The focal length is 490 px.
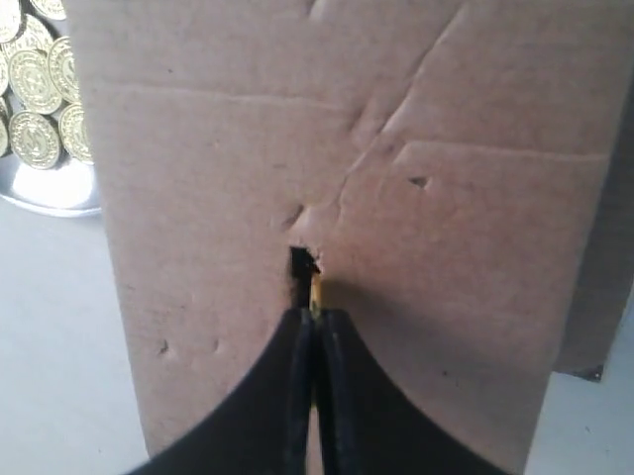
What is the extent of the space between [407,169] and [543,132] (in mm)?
30

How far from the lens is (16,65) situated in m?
0.257

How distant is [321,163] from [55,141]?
207 mm

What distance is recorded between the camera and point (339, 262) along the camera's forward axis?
132 mm

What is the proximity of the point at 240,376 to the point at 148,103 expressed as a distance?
9.0 cm

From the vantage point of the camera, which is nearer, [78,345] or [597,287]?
[597,287]

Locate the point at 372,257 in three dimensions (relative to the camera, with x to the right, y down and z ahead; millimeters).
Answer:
(15, 11, 128)

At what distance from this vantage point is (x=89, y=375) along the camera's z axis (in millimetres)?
354

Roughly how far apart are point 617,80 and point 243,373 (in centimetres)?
13.0

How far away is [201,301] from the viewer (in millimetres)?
152

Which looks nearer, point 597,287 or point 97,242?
point 597,287

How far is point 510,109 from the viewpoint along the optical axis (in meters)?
0.105

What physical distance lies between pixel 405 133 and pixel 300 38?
32 millimetres

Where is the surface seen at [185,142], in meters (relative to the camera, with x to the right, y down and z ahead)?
(-0.035, -0.019, 0.130)

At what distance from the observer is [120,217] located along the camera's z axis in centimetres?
14.7

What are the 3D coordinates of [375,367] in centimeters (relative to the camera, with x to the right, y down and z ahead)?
(1.1, 2.8, 8.8)

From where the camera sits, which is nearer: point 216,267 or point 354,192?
point 354,192

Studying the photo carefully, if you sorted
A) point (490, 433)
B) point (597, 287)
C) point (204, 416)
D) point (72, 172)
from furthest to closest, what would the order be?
point (72, 172)
point (597, 287)
point (204, 416)
point (490, 433)

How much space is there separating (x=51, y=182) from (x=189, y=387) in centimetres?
17.2

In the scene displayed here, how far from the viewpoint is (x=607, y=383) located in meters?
0.241

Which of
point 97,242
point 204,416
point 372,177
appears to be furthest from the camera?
point 97,242

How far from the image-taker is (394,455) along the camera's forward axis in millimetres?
62

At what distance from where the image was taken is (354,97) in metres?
0.113
